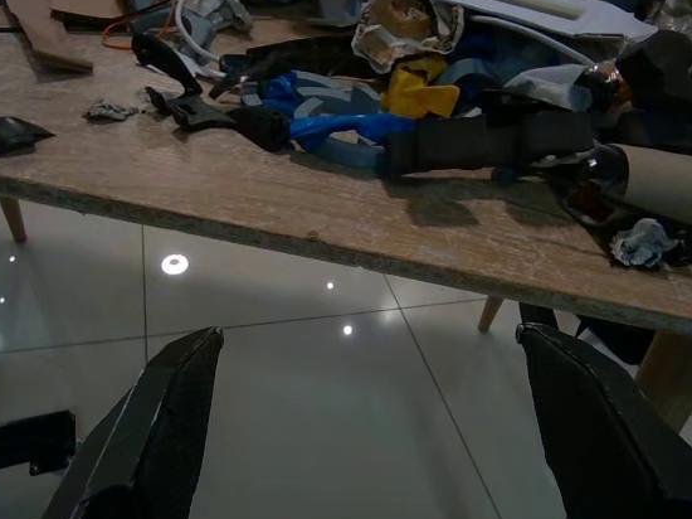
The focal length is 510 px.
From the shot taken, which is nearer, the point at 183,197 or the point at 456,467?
the point at 183,197

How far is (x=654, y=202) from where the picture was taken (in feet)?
0.806

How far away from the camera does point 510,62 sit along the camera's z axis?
1.089 ft

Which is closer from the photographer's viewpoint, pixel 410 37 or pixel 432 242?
pixel 432 242

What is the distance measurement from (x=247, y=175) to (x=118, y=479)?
19.4 centimetres

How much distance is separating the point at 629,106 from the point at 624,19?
0.087 meters

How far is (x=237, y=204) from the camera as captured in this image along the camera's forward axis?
226 mm

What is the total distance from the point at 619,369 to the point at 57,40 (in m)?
0.334

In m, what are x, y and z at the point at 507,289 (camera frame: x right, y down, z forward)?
(0.071, 0.013, 0.229)

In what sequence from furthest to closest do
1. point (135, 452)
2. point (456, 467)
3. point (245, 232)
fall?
1. point (456, 467)
2. point (245, 232)
3. point (135, 452)

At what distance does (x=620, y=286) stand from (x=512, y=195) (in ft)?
0.239

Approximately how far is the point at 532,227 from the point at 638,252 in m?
0.049

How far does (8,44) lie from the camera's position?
29.9 centimetres

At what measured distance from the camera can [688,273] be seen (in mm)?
250

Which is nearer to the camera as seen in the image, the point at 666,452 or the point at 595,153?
the point at 666,452

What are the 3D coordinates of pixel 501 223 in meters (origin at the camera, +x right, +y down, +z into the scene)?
(0.077, -0.018, 0.257)

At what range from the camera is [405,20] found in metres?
0.358

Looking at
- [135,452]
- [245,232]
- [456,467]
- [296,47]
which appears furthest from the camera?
[456,467]

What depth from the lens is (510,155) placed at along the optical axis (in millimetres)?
261

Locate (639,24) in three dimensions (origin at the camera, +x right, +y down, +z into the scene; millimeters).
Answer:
(178, -142, 319)

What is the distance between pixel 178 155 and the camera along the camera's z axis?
248mm

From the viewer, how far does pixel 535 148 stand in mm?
251

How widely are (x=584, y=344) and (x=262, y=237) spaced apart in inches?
5.90
